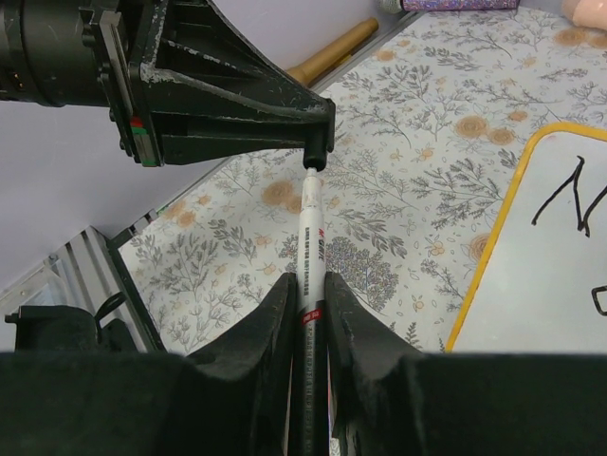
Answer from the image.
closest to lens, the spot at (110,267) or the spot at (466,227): The spot at (466,227)
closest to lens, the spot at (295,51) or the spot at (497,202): The spot at (497,202)
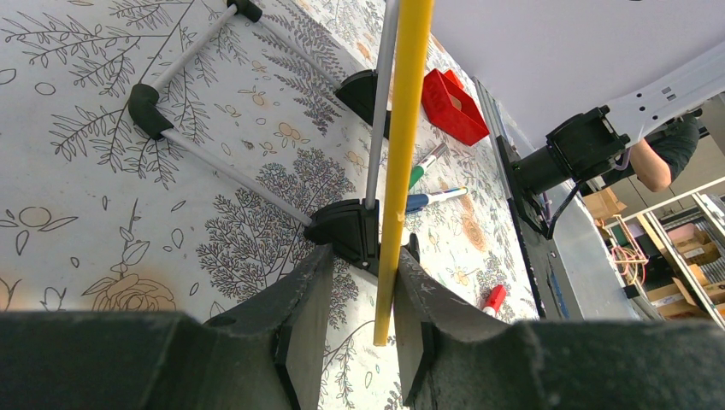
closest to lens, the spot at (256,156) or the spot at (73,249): The spot at (73,249)
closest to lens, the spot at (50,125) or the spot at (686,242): The spot at (50,125)
